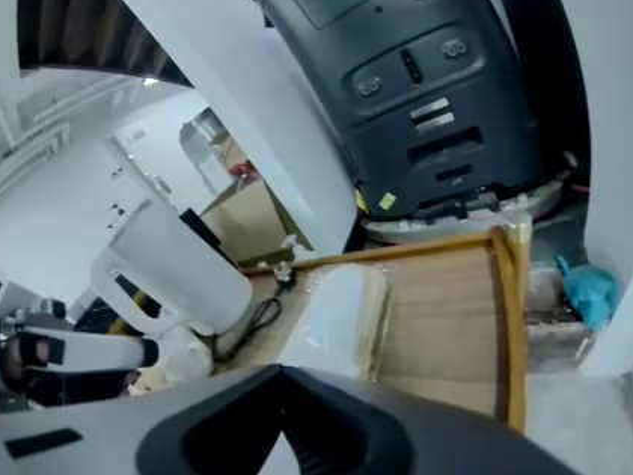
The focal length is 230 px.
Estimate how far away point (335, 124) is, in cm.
63.2
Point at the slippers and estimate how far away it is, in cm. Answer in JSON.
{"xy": [336, 312], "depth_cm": 24.4}
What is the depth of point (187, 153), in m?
1.80
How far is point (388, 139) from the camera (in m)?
0.56
